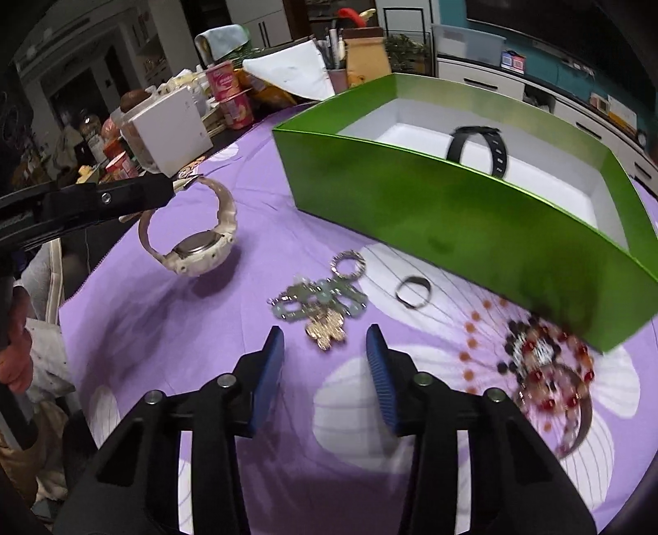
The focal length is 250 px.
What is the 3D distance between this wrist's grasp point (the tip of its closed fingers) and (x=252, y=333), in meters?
0.049

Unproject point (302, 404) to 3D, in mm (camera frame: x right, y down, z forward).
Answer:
(-12, 71, 117)

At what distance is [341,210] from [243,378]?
0.127 meters

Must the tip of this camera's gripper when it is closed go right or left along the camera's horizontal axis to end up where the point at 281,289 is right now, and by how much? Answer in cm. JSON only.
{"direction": "left", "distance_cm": 3.0}

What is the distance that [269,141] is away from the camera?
30.6cm

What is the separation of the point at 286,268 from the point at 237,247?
5.0 cm

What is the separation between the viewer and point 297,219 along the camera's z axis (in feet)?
0.649

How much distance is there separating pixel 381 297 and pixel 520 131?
0.248m

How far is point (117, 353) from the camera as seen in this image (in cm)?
14.9

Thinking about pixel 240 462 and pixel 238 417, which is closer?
pixel 238 417

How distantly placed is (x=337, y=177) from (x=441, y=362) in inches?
4.82

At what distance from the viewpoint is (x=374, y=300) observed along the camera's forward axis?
0.146m

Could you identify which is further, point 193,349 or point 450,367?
point 193,349

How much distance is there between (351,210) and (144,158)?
419mm

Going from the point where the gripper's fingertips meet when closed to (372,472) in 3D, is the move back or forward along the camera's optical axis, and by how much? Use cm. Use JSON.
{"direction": "back", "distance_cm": 3.9}

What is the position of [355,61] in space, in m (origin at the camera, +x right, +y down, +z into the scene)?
(0.044, -0.308, 0.285)

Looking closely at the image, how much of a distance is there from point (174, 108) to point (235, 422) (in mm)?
395

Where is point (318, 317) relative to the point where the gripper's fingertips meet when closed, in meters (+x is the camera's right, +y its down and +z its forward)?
(-0.005, -0.008, 0.015)

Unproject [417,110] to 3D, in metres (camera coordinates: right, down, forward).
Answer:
(0.113, -0.193, 0.254)

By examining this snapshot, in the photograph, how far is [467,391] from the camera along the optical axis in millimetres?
105

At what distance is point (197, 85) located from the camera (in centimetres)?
37.4

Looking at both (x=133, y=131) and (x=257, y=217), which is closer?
(x=257, y=217)

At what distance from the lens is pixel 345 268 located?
163mm

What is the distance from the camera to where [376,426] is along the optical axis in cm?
10.4

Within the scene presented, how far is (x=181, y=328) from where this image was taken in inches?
6.12

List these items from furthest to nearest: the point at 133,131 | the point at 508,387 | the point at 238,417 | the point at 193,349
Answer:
the point at 133,131 > the point at 193,349 > the point at 508,387 > the point at 238,417

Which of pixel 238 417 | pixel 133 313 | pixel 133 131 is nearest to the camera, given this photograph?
pixel 238 417
